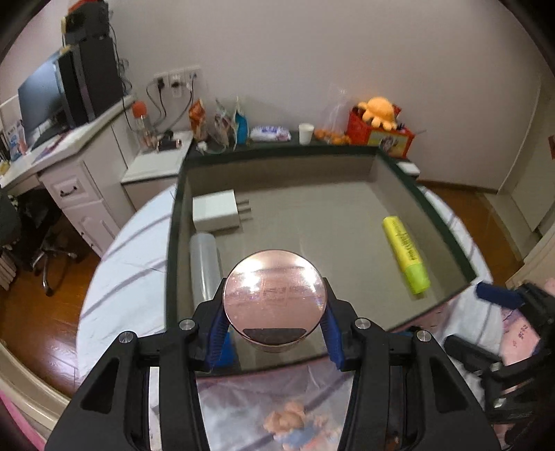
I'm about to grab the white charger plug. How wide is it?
5.0 centimetres.
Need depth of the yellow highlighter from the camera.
20.4 centimetres.
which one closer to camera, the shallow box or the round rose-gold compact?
The round rose-gold compact.
